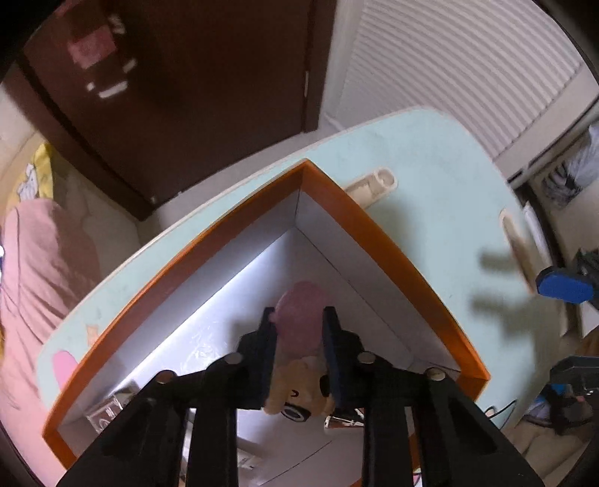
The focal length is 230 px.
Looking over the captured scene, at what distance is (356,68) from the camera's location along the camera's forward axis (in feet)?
1.663

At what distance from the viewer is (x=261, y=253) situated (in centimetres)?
14.1

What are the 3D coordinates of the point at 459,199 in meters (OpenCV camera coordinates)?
(0.147, -0.051, 0.171)

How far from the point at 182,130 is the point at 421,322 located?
0.717 meters

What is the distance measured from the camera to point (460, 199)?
171mm

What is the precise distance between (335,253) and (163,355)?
4.97 inches

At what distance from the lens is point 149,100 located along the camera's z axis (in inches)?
15.08

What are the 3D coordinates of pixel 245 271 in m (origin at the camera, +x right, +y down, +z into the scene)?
(-0.033, 0.010, 0.137)

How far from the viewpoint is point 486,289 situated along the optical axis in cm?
15.2

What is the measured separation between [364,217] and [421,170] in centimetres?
13.8

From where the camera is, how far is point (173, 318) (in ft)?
0.353

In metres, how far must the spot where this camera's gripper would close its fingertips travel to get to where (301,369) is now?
0.036

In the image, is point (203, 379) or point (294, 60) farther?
point (294, 60)

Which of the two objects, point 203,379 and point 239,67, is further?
point 239,67

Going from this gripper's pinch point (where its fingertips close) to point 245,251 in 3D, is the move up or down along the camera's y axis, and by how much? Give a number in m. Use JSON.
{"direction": "up", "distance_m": 0.036}

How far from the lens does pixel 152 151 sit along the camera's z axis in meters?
0.533

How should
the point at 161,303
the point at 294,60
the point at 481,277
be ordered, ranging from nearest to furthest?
1. the point at 161,303
2. the point at 481,277
3. the point at 294,60

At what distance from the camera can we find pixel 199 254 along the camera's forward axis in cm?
8.3

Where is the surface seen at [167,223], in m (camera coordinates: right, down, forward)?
(-0.487, -0.117, 0.747)

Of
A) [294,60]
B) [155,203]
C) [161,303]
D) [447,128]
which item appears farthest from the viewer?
[155,203]

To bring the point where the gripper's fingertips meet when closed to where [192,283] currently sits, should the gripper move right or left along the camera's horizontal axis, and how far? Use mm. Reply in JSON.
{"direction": "left", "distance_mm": 48}

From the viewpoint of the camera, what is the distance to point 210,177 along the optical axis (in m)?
0.803

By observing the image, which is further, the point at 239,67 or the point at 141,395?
the point at 239,67

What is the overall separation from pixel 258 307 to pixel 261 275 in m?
0.019

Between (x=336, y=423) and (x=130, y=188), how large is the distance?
808 millimetres

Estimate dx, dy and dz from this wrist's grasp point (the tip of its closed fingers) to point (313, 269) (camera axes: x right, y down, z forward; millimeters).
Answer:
(9, -26, 10)

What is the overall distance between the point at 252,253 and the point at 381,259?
71mm
